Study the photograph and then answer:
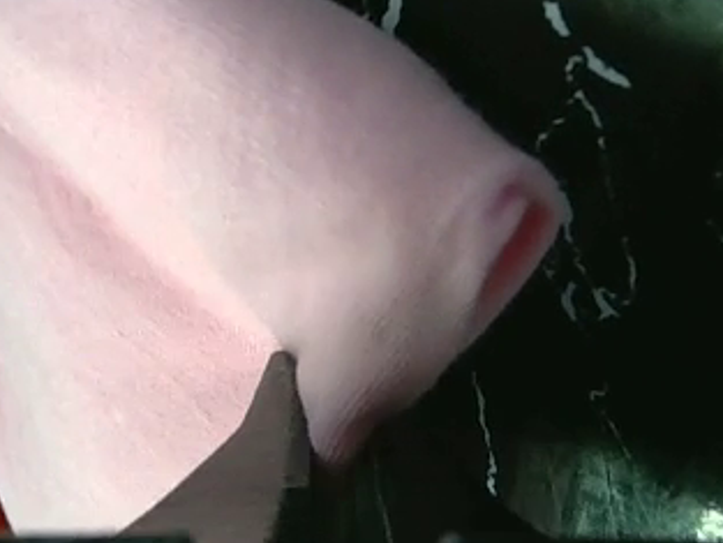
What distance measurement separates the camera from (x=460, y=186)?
99 millimetres

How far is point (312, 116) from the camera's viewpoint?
0.348 feet

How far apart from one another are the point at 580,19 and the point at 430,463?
4.8 cm

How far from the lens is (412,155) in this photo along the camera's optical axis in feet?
0.33

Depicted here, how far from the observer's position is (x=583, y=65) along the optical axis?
9.1 cm

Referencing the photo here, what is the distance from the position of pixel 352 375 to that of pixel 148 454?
0.274 feet

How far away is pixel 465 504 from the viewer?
86 millimetres

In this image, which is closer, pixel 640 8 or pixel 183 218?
pixel 640 8

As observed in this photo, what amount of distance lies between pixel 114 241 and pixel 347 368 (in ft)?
0.23

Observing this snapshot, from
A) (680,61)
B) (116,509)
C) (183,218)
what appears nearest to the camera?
(680,61)

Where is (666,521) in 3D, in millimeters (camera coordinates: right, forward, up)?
(38, 115, -31)

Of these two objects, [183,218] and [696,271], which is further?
[183,218]

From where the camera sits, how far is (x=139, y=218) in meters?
0.14

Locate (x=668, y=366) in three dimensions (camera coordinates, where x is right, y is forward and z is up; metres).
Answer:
(0.034, 0.102, -0.011)

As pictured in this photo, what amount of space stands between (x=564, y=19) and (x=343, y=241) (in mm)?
36

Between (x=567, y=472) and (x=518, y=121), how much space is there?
0.169 ft

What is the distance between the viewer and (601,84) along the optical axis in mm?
90

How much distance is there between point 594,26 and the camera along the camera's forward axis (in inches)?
3.44

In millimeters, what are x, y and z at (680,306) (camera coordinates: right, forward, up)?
(34, 96, -4)

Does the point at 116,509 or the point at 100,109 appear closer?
the point at 100,109

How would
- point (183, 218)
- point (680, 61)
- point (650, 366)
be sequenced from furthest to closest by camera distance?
point (183, 218), point (650, 366), point (680, 61)

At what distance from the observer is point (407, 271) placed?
10.4 cm

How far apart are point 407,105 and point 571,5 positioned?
0.072 feet
